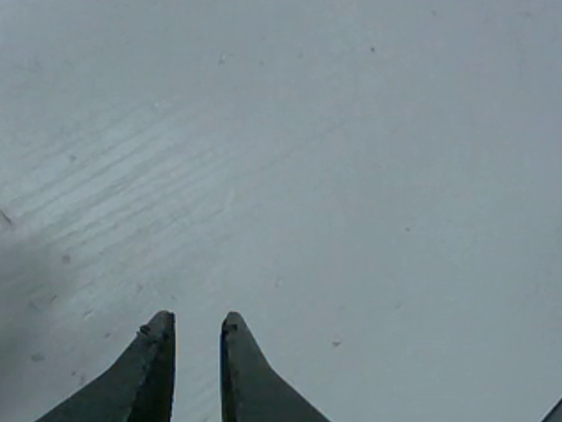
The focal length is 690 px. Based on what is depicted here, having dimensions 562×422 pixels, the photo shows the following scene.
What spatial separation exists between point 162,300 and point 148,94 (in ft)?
0.189

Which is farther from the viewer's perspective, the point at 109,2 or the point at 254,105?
the point at 254,105

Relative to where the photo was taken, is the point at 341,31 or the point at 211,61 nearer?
the point at 211,61

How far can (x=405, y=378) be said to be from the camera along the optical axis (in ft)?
0.873

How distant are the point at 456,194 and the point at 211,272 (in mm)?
115

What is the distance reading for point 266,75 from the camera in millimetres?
213

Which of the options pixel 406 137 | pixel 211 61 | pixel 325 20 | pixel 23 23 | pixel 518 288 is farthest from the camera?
pixel 518 288

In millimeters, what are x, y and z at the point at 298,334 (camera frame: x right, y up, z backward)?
(6, -41, -229)

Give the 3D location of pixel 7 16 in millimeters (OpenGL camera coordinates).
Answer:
(-65, 46, -162)

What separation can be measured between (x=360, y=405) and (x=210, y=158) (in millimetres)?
111

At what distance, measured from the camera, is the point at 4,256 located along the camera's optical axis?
0.166m

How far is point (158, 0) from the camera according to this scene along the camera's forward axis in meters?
0.187

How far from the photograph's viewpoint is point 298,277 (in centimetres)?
22.7

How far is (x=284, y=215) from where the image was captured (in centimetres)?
22.2

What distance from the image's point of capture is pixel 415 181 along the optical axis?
0.260 meters

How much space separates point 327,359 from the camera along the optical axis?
0.239 metres

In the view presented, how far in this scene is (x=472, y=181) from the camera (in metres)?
0.281

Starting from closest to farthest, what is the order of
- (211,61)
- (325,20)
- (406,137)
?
(211,61) < (325,20) < (406,137)

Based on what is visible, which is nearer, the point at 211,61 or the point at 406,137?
the point at 211,61

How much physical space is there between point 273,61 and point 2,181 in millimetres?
91

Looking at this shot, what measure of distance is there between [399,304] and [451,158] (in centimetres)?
6.0

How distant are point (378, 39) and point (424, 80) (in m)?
0.027

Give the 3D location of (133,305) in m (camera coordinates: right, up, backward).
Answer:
(-0.041, -0.027, -0.190)
